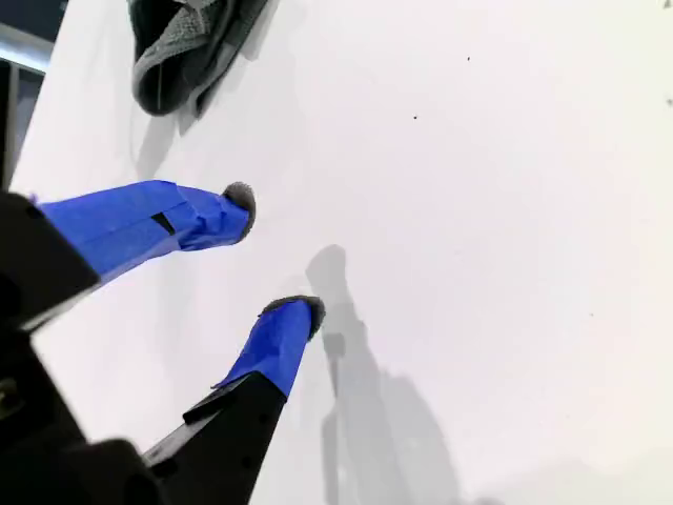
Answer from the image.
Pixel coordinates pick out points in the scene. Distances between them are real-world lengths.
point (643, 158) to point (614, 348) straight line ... 4.0 centimetres
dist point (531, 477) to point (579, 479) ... 1.0 centimetres
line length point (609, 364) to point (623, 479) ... 2.3 centimetres
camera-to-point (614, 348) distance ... 10.0 centimetres
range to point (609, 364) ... 10.0 centimetres
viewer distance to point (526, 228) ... 11.3 centimetres
